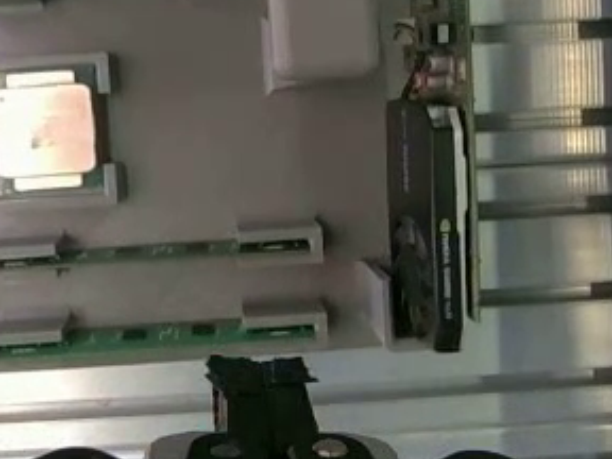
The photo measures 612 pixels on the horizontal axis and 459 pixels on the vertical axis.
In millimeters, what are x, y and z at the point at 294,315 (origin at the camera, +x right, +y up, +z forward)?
(-6, -35, 356)

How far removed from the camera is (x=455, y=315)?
311mm

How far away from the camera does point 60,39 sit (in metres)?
0.348

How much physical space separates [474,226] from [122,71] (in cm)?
16.1

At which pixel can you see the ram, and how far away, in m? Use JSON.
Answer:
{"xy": [149, 334], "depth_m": 0.361}

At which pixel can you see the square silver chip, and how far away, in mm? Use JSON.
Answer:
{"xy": [49, 130], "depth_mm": 340}

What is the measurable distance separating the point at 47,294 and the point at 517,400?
21.8 centimetres

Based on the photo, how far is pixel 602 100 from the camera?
38.8 centimetres

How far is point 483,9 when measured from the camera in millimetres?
376

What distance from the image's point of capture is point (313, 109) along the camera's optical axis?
1.196 feet

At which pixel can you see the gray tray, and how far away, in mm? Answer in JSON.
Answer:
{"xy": [185, 88], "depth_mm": 357}

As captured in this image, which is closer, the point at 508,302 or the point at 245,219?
the point at 245,219

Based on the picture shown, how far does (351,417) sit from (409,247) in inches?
4.03

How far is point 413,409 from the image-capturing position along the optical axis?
398 millimetres

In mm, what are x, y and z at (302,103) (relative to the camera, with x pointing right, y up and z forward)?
(-2, 55, 364)

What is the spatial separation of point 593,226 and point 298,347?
148 millimetres

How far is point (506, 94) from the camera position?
1.255 ft

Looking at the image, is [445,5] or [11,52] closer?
[445,5]

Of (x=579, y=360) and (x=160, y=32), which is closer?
(x=160, y=32)

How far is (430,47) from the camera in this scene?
1.005 ft
